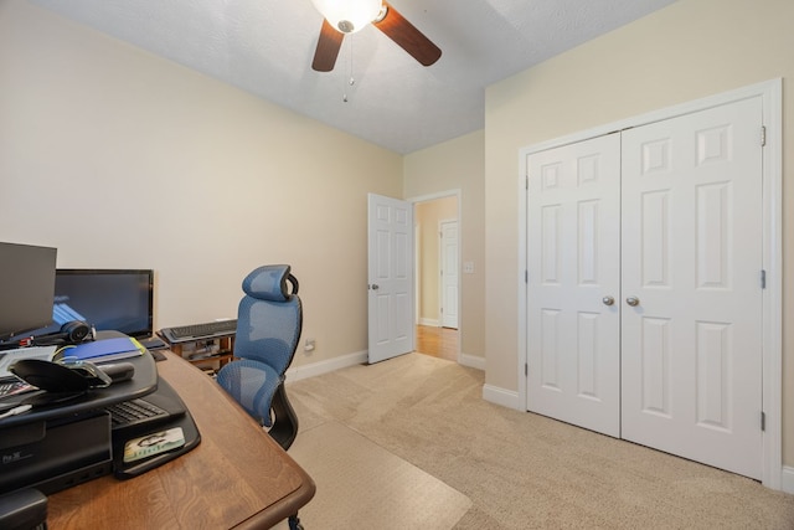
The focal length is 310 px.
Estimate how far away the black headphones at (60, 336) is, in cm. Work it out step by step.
Edge pixels: (32, 342), (93, 330)
True size ≈ 27.8 cm
Size in the image = √((93 − 32)² + (342 − 330)²) = 62 px
Depth = focal length × true size ÷ size in the image = 310 × 27.8 ÷ 62 = 139.0 cm
